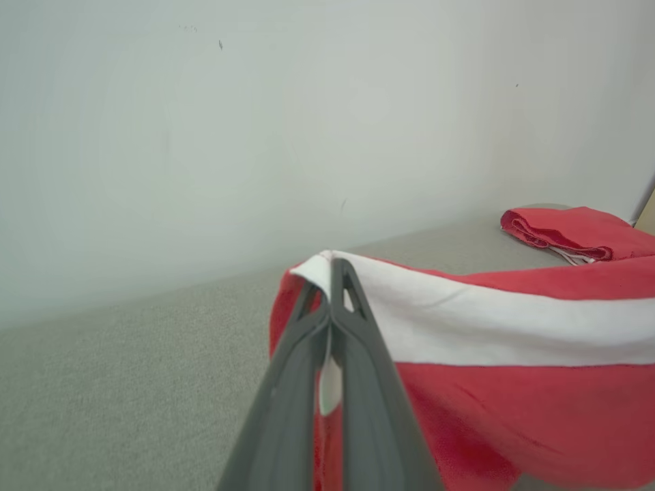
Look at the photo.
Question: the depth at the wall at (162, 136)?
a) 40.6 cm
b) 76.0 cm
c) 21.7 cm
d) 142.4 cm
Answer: a) 40.6 cm

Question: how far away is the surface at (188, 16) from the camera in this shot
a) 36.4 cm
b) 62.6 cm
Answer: a) 36.4 cm

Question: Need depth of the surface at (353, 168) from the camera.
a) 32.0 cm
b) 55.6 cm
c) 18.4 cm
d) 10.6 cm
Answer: b) 55.6 cm

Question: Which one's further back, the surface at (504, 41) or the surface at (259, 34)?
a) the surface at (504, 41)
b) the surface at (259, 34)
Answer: a) the surface at (504, 41)

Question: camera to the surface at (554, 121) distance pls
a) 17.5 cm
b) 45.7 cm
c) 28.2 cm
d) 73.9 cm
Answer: d) 73.9 cm

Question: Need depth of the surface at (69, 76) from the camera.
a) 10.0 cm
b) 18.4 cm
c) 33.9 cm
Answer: c) 33.9 cm

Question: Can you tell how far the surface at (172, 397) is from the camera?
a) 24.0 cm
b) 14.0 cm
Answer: a) 24.0 cm

